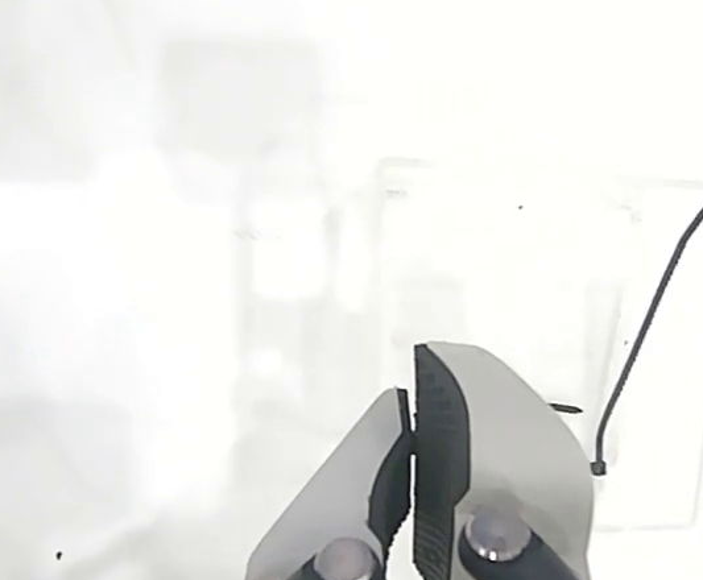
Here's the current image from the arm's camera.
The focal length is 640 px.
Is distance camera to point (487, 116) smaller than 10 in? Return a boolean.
True
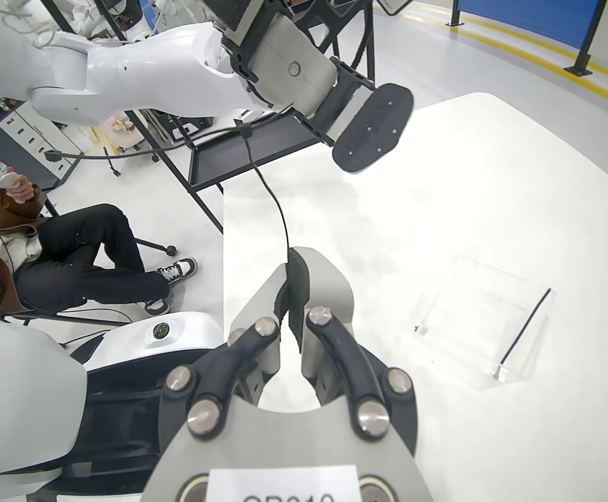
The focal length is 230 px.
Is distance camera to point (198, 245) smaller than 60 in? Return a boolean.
True
